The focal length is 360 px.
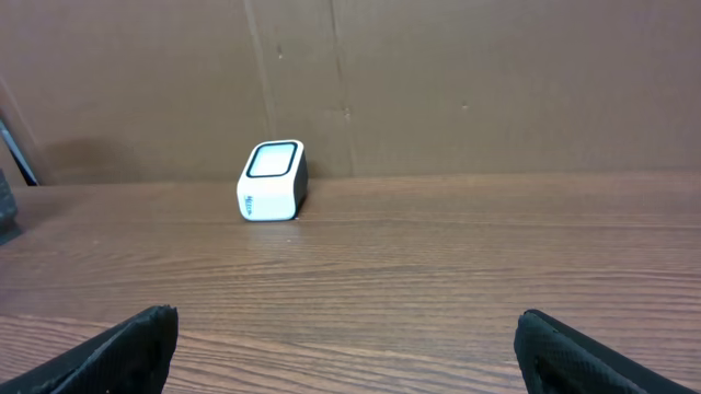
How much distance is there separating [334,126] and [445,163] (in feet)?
0.663

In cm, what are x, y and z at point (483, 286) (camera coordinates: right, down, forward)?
(13.8, 9.2, 35.9)

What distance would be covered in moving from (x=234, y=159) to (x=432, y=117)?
1.275 ft

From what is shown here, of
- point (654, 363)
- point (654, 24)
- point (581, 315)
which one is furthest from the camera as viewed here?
point (654, 24)

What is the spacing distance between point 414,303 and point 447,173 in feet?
1.054

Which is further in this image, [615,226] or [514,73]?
[514,73]

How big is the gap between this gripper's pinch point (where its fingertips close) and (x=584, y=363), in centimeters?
5.3

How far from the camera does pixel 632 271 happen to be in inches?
13.77

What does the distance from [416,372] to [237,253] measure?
0.935ft

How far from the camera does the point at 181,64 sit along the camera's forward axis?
0.645 metres

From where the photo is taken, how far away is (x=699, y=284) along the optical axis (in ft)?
1.066

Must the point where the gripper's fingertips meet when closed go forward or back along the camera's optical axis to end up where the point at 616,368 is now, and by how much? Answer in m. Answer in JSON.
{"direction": "back", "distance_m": 0.033}

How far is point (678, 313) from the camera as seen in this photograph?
30.0 centimetres

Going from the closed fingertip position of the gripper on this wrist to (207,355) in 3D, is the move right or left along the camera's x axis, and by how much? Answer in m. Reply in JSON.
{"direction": "left", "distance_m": 0.128}

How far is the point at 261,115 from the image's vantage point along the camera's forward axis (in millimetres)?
649

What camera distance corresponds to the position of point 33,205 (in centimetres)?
73.7

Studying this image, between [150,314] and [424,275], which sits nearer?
[150,314]

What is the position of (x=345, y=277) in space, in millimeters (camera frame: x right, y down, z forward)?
(-2, 92, 399)

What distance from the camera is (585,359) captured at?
0.068m

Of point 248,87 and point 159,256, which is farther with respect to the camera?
point 248,87

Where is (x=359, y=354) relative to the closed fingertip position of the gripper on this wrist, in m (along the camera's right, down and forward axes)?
(0.011, 0.101, 0.210)

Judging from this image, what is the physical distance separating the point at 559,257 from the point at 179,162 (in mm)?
704

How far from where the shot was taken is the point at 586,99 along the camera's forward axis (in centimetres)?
51.6

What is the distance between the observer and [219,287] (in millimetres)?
411

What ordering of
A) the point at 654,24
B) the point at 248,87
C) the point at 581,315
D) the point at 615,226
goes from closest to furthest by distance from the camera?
the point at 581,315, the point at 615,226, the point at 654,24, the point at 248,87

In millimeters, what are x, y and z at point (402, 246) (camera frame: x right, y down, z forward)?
(68, 63, 438)

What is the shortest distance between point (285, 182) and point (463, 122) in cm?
29.9
